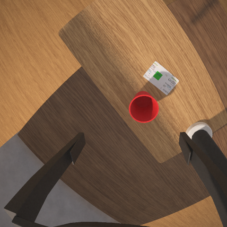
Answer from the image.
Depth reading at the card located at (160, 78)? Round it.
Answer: about 0.40 metres
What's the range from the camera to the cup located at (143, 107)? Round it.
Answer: about 0.43 metres
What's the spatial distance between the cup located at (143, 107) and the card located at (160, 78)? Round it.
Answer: about 0.09 metres
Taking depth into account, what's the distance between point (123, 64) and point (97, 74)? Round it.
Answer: about 0.08 metres
